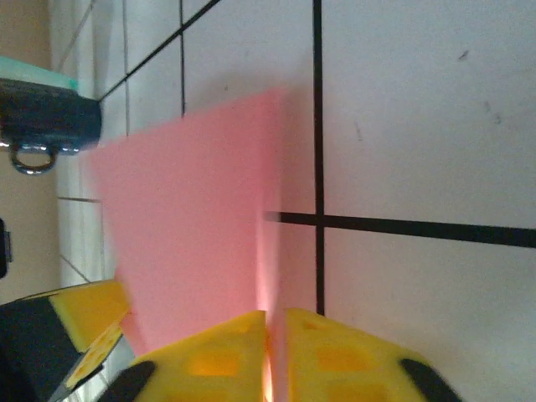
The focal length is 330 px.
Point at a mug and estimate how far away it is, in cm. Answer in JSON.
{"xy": [45, 119], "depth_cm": 28.6}
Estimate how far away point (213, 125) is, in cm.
15.6
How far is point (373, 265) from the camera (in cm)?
9.6
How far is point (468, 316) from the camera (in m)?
0.077
